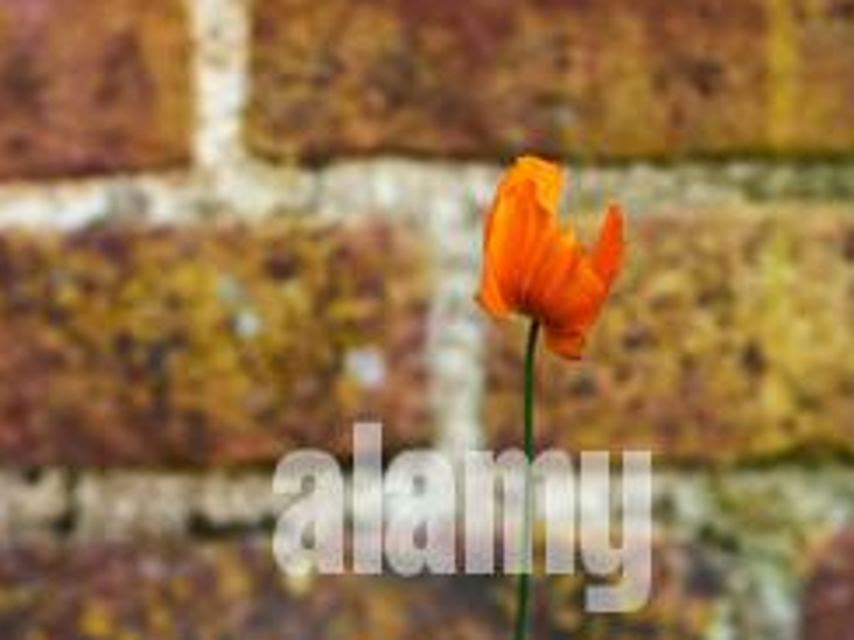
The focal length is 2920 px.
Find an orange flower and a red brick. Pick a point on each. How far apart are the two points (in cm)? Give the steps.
Orange flower: at (547, 257), depth: about 59.7 cm
Red brick: at (187, 344), depth: about 71.7 cm
Difference across the image: about 8.5 cm
Depth difference = 71.7 - 59.7 = 12.0 cm
Straight-line distance = sqrt(difference across the image^2 + depth difference^2) = sqrt(8.5^2 + 12.0^2) = 14.7 cm
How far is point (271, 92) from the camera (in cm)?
71.2
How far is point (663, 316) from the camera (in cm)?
71.7
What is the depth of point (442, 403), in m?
0.717
